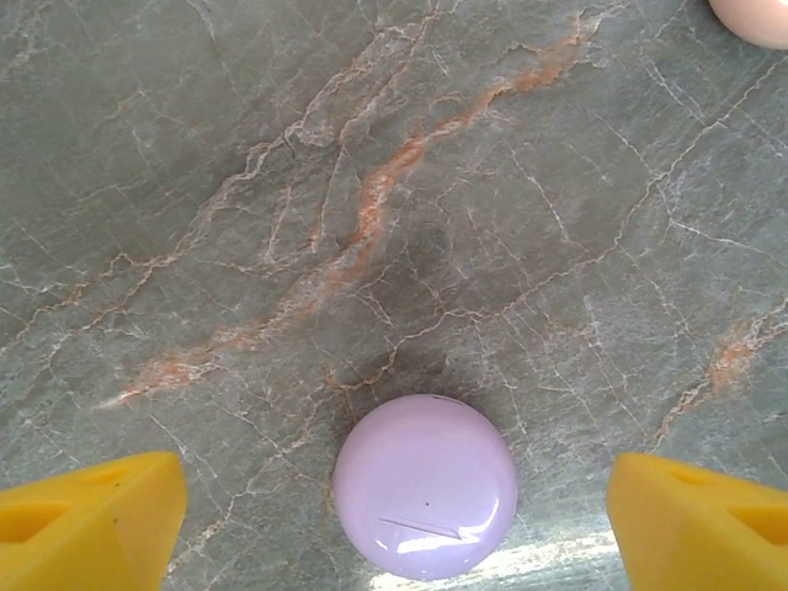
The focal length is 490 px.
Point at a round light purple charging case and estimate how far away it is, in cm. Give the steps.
Pixel: (425, 474)
Edges: (334, 487), (516, 487)
Span in pixels = 516 - 334 = 182 px
True span ~ 4.8 cm
Distance from the camera = focal length * true span / span in pixels = 490 * 4.8 / 182 = 12.9 cm
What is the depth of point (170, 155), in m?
0.138
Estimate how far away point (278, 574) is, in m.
0.147
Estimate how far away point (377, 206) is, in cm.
13.8
